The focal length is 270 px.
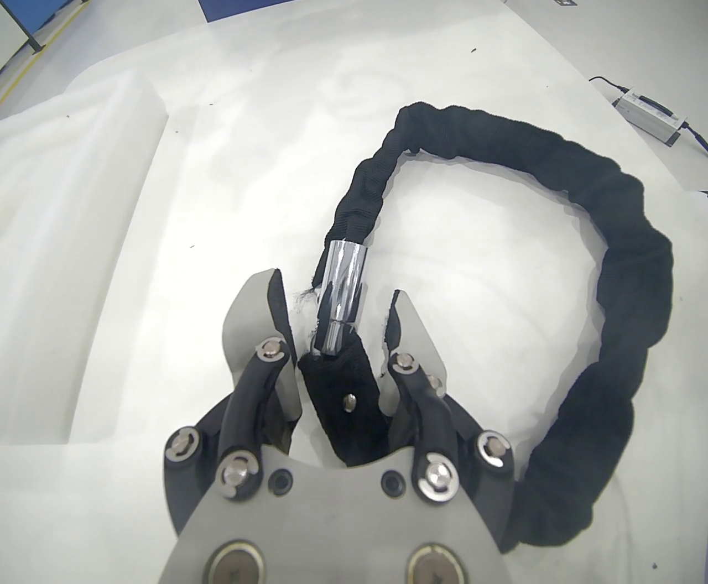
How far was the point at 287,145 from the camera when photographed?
21.2 centimetres

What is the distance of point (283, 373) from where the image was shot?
0.081 m

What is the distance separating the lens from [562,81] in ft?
0.675

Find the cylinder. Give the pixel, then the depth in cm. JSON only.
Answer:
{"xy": [346, 265], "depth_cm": 11.3}

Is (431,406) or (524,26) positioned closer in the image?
(431,406)

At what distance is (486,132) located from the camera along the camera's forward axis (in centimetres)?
16.0

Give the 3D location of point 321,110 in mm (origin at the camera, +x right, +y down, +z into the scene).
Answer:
(-15, -162, 226)

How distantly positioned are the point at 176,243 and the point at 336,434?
0.168m

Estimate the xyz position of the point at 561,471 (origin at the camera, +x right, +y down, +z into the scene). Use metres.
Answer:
(0.081, 0.064, 0.090)

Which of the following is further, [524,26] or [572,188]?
[524,26]

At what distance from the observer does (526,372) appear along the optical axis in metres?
0.121

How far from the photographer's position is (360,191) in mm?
158

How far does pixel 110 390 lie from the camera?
0.480 feet

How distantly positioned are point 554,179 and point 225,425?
207 millimetres

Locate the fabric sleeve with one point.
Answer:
[637,265]

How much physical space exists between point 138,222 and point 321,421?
0.206 meters

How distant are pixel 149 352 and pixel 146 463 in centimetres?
5.9

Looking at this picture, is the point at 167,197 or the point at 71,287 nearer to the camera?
the point at 71,287

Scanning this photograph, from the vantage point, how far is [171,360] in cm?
14.9
